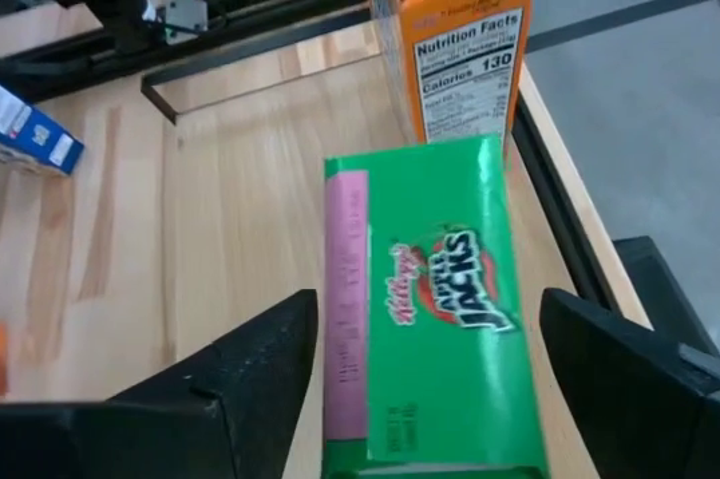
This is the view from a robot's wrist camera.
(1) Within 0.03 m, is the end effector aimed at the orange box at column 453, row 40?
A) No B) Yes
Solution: A
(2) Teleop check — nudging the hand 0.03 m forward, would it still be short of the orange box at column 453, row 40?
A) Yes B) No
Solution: A
